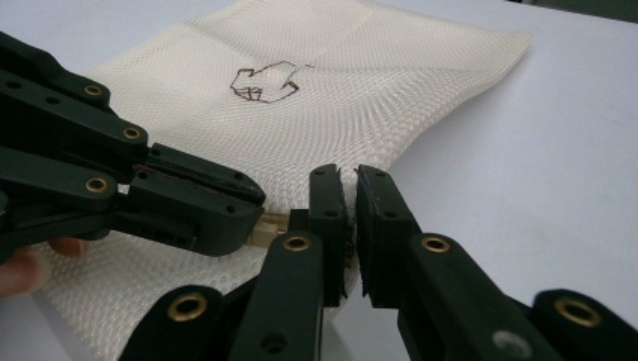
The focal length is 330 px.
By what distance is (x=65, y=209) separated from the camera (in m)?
0.09

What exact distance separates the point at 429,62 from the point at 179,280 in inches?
10.04

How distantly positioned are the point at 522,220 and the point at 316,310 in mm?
166

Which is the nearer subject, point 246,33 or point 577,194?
point 577,194

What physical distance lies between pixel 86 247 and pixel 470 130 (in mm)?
224

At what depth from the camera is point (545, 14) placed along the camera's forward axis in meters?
0.33

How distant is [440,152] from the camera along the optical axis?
209 millimetres

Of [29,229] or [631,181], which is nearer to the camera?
[29,229]

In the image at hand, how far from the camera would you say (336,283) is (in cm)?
7.7

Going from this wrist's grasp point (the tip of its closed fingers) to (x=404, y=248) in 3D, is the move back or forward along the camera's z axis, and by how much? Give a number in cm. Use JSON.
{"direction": "back", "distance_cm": 3.9}

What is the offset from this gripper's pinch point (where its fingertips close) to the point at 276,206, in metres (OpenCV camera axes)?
(-0.024, 0.001, 0.007)

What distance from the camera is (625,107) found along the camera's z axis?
23.4 centimetres

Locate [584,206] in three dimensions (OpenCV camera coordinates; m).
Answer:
(0.149, 0.014, 0.180)

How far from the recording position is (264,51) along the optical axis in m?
0.29

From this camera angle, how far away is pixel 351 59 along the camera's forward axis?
0.924 ft

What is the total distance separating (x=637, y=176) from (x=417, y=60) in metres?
0.17

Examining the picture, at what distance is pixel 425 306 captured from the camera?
0.07 meters

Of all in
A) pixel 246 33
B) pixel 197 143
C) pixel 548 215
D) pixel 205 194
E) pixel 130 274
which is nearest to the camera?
pixel 205 194

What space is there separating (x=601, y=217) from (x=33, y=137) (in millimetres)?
258

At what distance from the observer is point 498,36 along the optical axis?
297mm

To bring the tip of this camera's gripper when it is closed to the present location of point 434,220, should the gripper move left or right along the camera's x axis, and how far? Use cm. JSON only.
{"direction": "right", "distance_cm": 5.4}

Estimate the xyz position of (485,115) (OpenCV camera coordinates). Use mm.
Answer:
(120, -47, 232)

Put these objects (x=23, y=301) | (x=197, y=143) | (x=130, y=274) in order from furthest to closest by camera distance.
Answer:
(x=197, y=143), (x=23, y=301), (x=130, y=274)

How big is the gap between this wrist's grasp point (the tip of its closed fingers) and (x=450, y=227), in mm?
89

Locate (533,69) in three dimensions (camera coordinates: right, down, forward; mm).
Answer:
(178, -92, 267)

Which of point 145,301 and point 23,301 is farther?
point 23,301

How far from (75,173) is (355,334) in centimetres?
12.0
